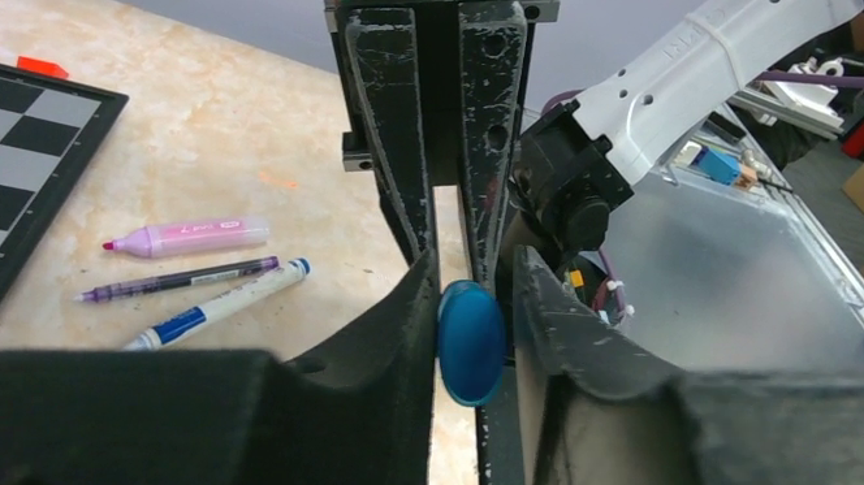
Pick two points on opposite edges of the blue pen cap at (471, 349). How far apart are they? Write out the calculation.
Actual size ≈ 2.7 cm
Edges: (471, 281), (471, 406)
Size in pixels = 406 − 281 = 125 px
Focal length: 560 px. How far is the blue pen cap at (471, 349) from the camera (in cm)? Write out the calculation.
Distance = focal length × actual size ÷ size in pixels = 560 × 2.7 ÷ 125 = 12.1 cm
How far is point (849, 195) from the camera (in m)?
3.661
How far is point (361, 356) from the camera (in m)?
0.078
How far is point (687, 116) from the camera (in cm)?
39.5
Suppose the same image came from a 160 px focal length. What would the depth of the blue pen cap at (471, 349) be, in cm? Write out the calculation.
Distance = focal length × actual size ÷ size in pixels = 160 × 2.7 ÷ 125 = 3.5 cm
